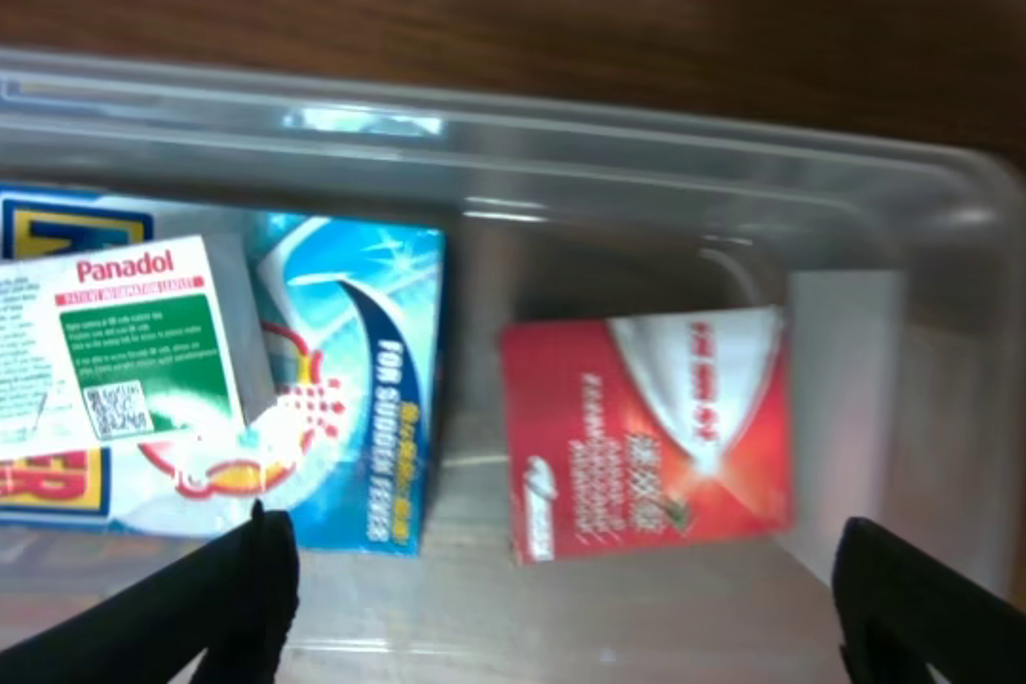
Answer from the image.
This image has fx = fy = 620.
Measured across, the red ActiFast box comes to 8 centimetres.
Looking through the camera, the red ActiFast box is about 18 centimetres away.
